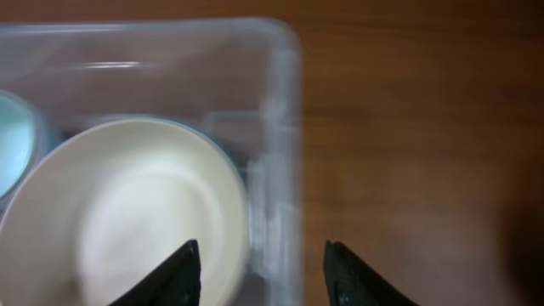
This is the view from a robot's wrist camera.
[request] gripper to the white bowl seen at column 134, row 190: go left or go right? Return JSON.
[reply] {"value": "left"}
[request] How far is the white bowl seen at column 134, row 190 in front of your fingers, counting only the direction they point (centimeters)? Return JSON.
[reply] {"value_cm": 17.2}
